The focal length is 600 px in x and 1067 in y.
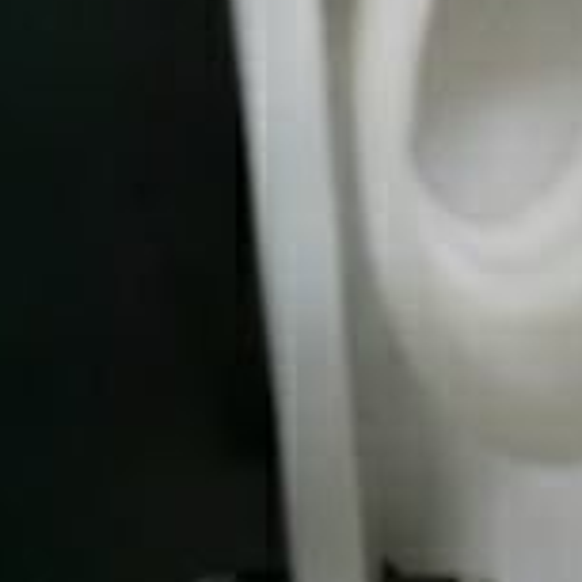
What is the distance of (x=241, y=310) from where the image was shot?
8.3cm

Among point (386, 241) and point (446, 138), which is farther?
point (446, 138)

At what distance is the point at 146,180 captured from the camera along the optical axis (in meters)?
0.081

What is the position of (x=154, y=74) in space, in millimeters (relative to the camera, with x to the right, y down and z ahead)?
(-18, -16, 78)

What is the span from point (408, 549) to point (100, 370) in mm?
47

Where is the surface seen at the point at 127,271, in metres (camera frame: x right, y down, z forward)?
(-0.023, -0.001, 0.084)

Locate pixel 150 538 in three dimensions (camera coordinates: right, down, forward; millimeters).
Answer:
(-21, 21, 91)

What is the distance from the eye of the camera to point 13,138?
8.2cm

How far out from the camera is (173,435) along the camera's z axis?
0.288 ft

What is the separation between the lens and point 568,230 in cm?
6.6

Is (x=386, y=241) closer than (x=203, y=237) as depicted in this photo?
Yes

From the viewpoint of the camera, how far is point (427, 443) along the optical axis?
85 mm

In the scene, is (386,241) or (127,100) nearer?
(386,241)

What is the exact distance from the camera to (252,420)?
0.283ft

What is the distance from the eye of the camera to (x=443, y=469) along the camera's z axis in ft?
0.279

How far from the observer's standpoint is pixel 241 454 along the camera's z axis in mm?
87

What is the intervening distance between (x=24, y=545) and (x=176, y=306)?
3.4 centimetres

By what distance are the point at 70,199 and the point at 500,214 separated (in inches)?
2.23

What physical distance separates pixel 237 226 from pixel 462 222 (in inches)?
1.15
